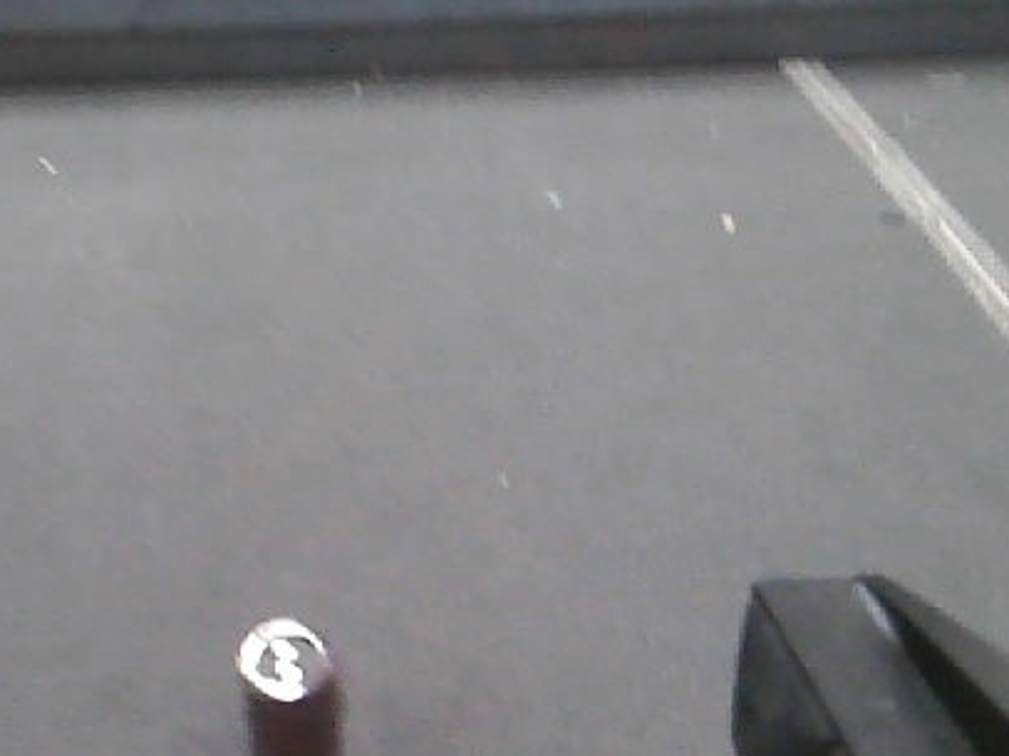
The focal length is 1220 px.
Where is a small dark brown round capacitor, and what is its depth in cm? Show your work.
Location: (283, 660)
Opposite edges: (246, 705), (339, 689)
Size in the image = sqrt((339 - 246)^2 + (705 - 689)^2) = 94 px
Actual size ≈ 2.9 cm
Depth = focal length * actual size / size in the image = 1220 * 2.9 / 94 = 37.6 cm
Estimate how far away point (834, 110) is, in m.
0.763
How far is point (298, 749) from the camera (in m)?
0.384
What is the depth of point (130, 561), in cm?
47.6
